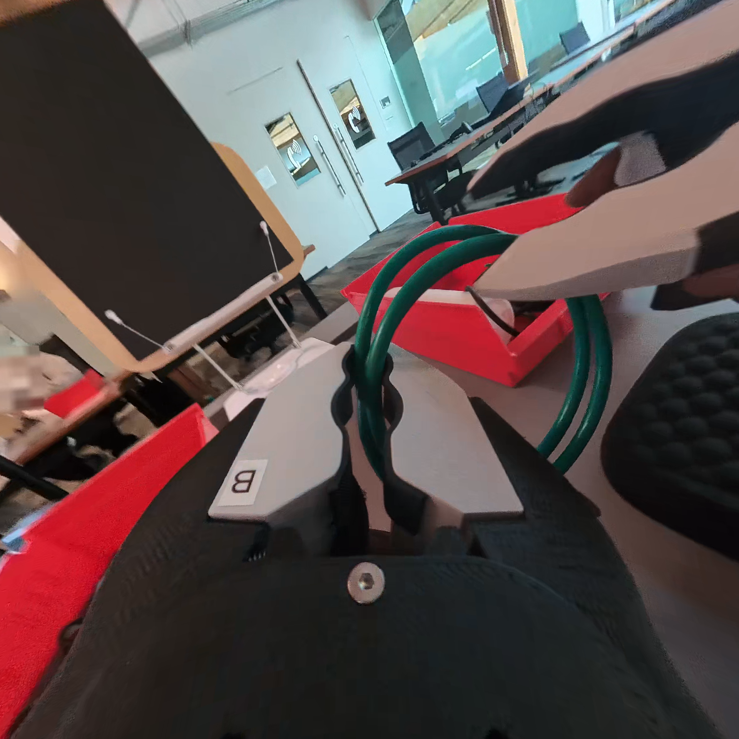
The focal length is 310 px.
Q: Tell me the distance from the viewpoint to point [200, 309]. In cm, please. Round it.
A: Approx. 48 centimetres
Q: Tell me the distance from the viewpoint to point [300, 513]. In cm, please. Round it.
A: Approx. 7 centimetres
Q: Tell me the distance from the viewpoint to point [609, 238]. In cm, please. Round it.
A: Approx. 8 centimetres
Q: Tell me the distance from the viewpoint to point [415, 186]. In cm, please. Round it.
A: Approx. 272 centimetres
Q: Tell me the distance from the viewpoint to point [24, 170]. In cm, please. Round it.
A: Approx. 41 centimetres
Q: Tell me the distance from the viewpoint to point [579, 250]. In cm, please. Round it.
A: Approx. 9 centimetres
